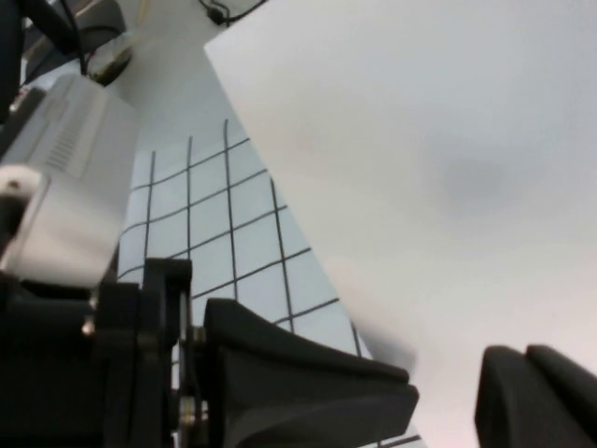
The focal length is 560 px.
**Question:** Given 8.4 in, is the spot at pixel [539, 388] nearer the camera than that? (Y/N)
**Answer:** Y.

**Question:** the depth at the spot at pixel [77, 410] (inches)? A rough figure will do. Leave out the unit.
**Answer:** 5

**Question:** Compute the norm of the vector from the spot at pixel [144, 35] to the spot at pixel [539, 388]. Report lengths in inches. A rough figure will do. Leave out the unit.
**Answer:** 25

**Question:** does the spot at pixel [323, 367] sit closer to the lens than the spot at pixel [144, 35] does
(Y/N)
**Answer:** Y.

**Question:** How long would a straight line from the spot at pixel [323, 367] to the spot at pixel [211, 168] be (inches)? A rough figure will do. Leave out the unit.
**Answer:** 12

**Question:** What depth does the camera see the spot at pixel [211, 168] at (inches)? A rough figure will do. Leave out the unit.
**Answer:** 18

**Question:** What's the distance to the spot at pixel [29, 60] from the camera position (inches)? A rough figure will do. Leave out the unit.
**Answer:** 28

